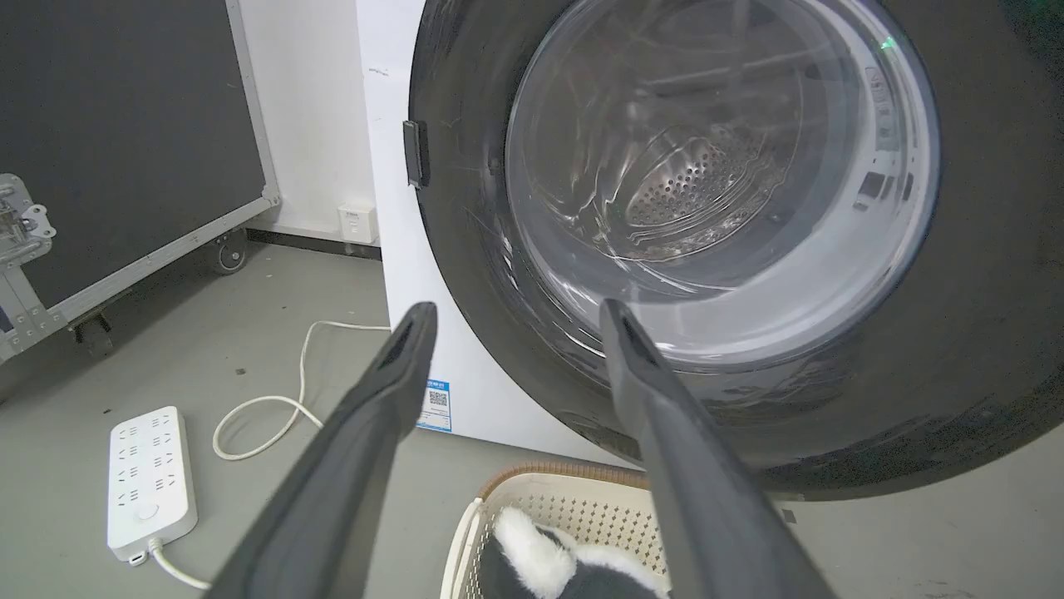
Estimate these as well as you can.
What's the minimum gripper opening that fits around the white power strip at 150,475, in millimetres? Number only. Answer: 109
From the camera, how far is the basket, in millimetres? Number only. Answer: 475
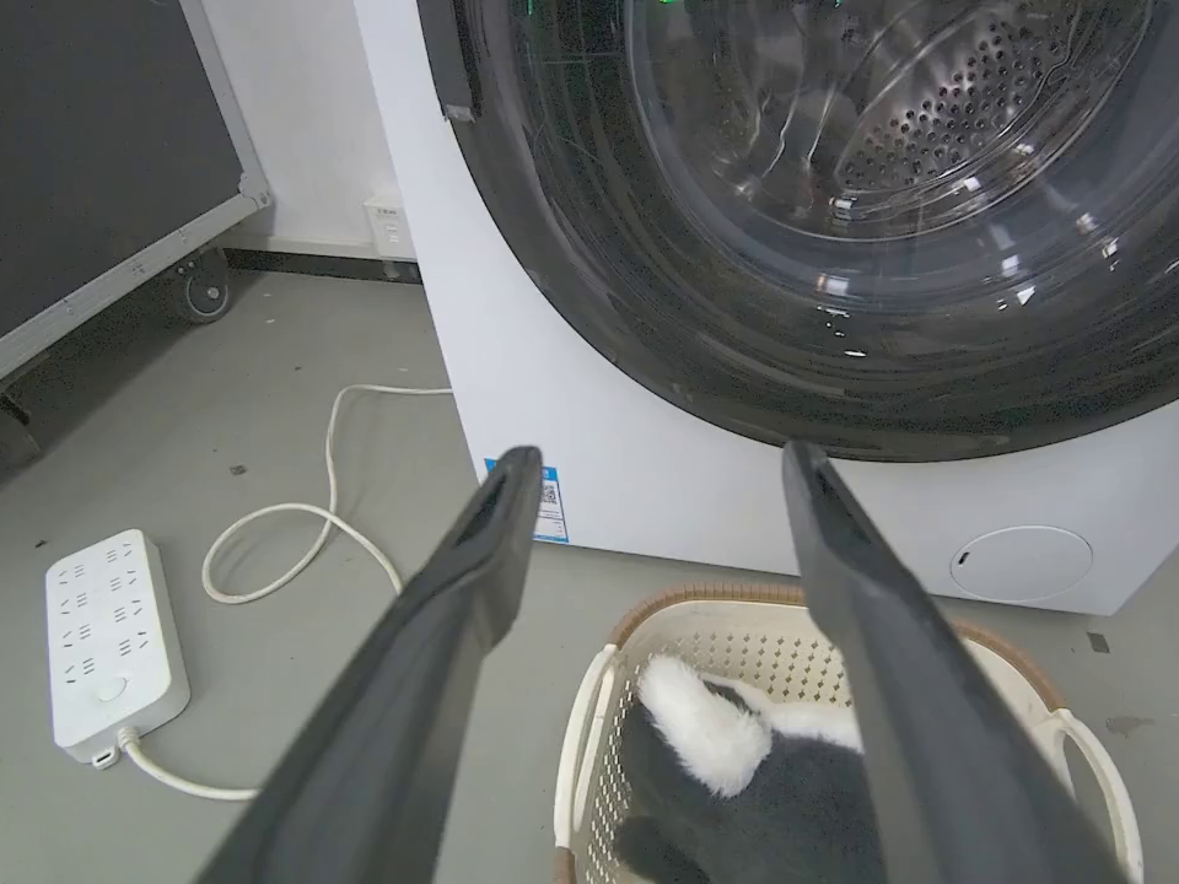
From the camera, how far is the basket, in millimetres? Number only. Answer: 438
